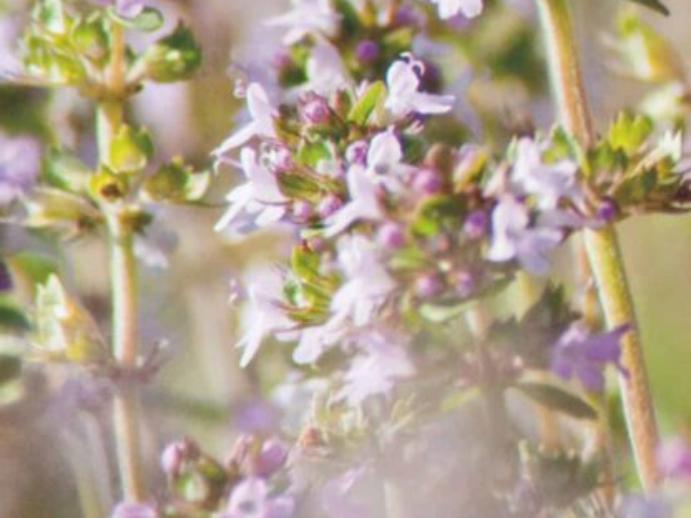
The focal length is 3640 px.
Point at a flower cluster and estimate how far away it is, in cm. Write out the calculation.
Position in the image: (409, 218)
Opposite edges: (249, 117), (617, 347)
Size in the image = √((617 - 249)² + (347 - 117)²) = 434 px
Actual size ≈ 2.2 cm
Distance = focal length × actual size / size in the image = 3640 × 2.2 / 434 = 18.5 cm
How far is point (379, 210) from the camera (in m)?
0.18
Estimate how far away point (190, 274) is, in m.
0.22
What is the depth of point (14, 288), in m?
0.20
